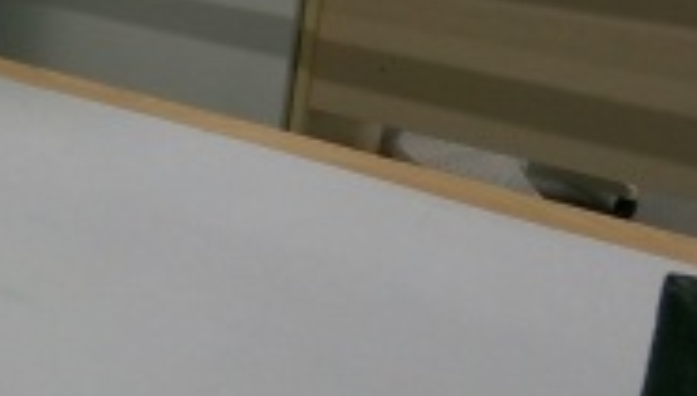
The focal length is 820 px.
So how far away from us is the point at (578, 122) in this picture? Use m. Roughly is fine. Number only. 1.5
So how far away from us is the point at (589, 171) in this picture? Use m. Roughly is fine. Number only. 1.5
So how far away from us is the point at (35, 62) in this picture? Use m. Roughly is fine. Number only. 1.8
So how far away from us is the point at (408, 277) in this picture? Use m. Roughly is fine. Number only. 0.4
